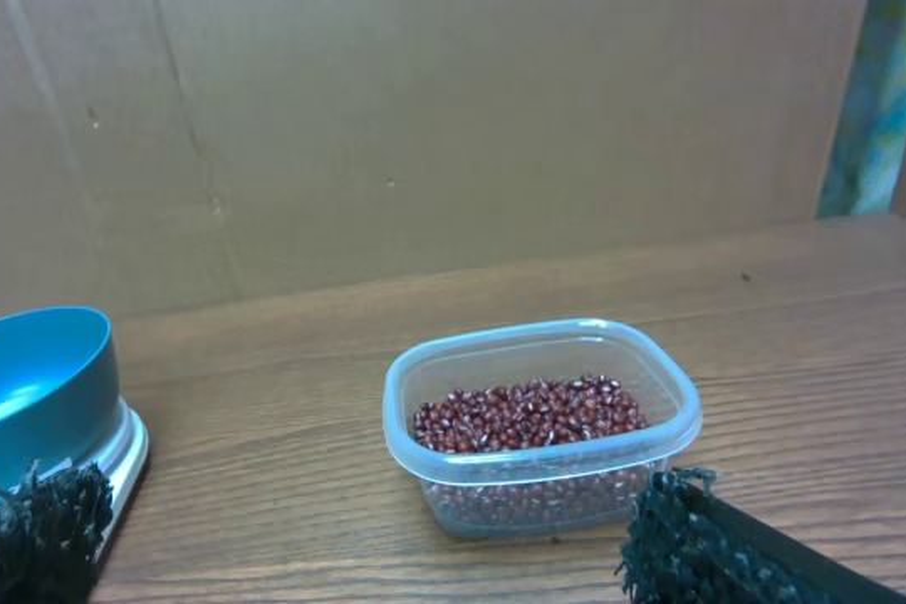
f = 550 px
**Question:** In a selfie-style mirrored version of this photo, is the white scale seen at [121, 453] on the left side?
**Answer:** no

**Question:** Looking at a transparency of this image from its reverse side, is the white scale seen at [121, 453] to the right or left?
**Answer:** right

